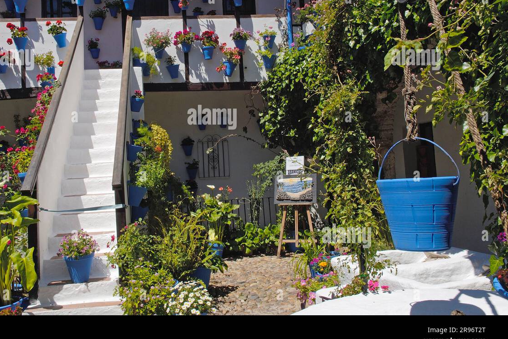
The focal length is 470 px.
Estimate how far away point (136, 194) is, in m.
6.422
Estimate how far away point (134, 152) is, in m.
6.879
